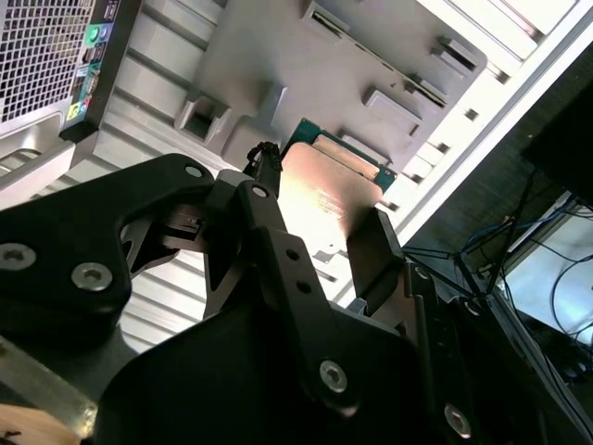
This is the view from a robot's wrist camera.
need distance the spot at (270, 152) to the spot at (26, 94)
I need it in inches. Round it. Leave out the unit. 8
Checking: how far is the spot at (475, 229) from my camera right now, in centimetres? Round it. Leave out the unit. 139
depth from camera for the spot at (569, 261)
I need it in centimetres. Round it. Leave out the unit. 129
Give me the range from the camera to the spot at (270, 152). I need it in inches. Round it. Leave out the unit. 6
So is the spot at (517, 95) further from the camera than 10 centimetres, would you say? Yes.
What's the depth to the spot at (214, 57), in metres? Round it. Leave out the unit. 0.32
